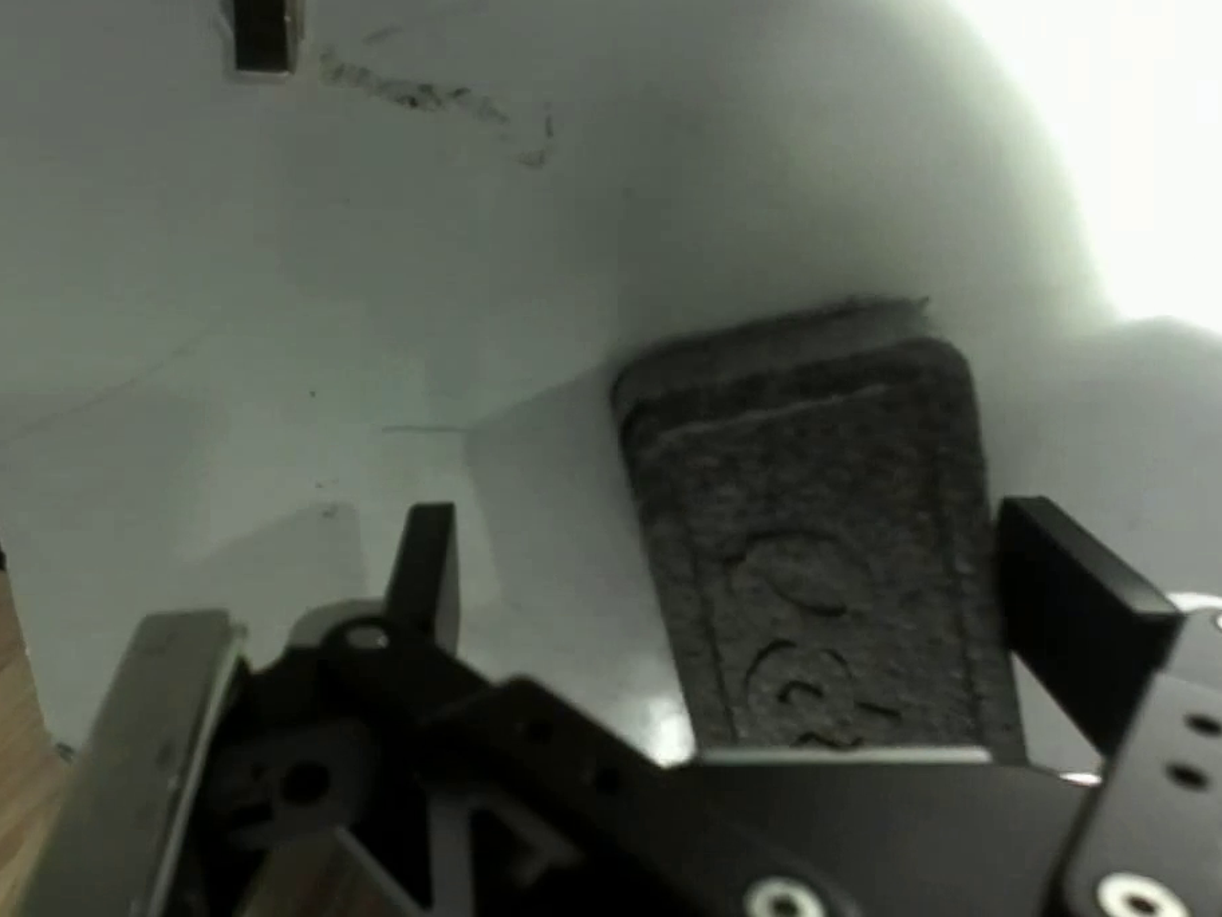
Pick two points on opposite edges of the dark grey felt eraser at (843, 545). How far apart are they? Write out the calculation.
Physical span: about 4.9 cm
Endpoints: (653, 572), (989, 525)
Span in pixels = sqrt((989 - 653)^2 + (572 - 525)^2) = 339 px
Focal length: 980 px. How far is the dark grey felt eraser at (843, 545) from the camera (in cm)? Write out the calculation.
Depth = focal length * physical span / span in pixels = 980 * 4.9 / 339 = 14.2 cm
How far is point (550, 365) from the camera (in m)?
0.170
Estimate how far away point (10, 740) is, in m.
0.666
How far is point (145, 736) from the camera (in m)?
0.094
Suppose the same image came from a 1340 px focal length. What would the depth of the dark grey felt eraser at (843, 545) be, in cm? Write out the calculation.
Depth = focal length * physical span / span in pixels = 1340 * 4.9 / 339 = 19.4 cm
